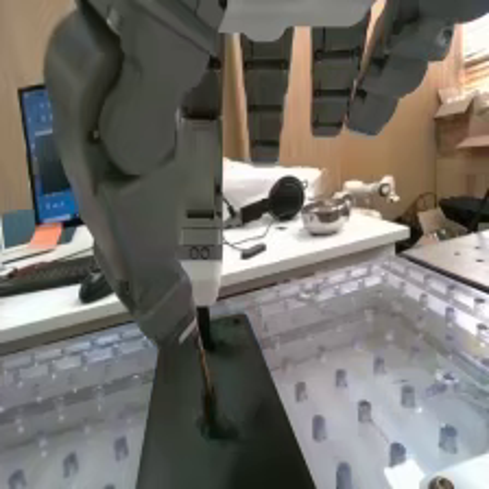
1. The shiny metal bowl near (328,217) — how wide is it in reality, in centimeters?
Approximately 10.8 centimeters.
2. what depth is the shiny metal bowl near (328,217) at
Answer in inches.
Looks like 27.0 inches.
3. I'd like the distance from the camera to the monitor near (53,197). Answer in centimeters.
Close to 87.3 centimeters.
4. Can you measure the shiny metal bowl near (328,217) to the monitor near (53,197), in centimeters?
About 78.1 centimeters.
